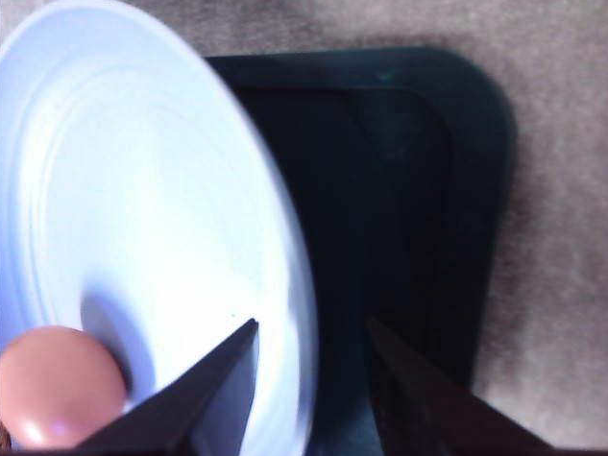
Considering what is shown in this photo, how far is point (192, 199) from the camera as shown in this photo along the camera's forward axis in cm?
15.1

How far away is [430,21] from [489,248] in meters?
0.057

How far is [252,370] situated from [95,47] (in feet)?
0.375

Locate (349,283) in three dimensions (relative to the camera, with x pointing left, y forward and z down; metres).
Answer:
(-0.013, 0.127, 0.016)

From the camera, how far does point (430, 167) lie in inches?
4.28

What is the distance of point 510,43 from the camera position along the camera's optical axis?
0.324 ft

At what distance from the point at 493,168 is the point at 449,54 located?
0.092ft

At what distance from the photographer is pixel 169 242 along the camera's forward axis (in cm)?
16.2

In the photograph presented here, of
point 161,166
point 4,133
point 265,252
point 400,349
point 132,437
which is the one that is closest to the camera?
point 132,437

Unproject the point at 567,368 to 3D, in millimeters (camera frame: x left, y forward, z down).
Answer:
(-63, 103, 33)

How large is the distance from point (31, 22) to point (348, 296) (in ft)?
0.444

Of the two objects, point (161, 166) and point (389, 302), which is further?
point (161, 166)

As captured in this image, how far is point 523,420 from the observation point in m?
0.110

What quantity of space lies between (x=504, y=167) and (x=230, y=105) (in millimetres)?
67

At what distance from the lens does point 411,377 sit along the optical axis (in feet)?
0.288

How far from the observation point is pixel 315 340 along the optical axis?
11.5 centimetres

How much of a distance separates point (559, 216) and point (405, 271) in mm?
38

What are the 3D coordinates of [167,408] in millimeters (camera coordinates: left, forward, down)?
(24, 76, 31)

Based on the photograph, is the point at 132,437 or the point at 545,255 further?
the point at 545,255

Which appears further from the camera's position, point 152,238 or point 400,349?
point 152,238

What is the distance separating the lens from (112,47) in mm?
139

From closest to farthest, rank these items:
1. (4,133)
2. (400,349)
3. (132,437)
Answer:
(132,437) → (400,349) → (4,133)

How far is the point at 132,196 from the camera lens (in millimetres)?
169
